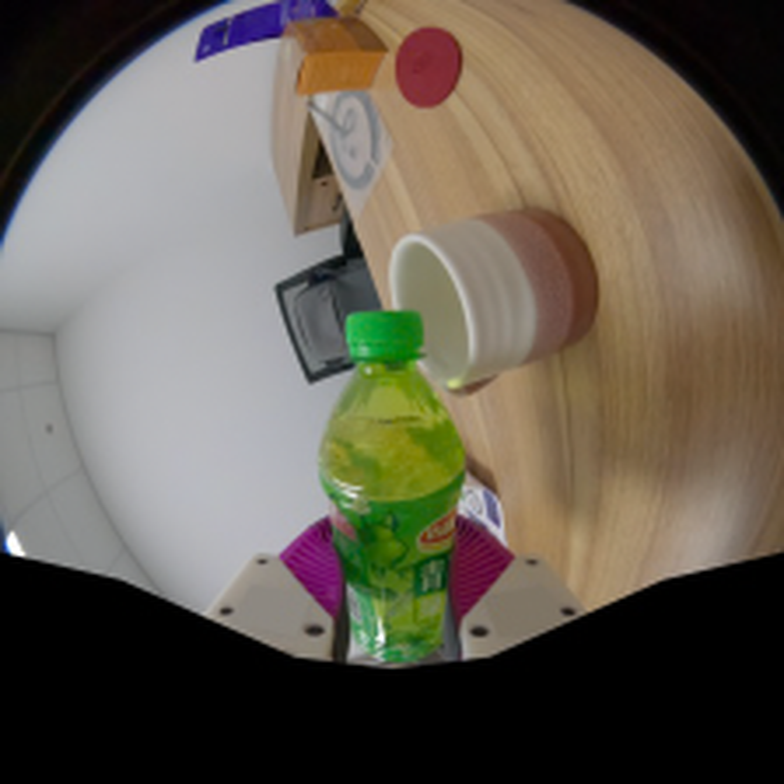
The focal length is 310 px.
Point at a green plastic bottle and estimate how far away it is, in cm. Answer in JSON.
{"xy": [390, 460], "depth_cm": 9.0}
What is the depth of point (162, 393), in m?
1.215
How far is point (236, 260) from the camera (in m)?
1.247
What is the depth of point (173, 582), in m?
1.299
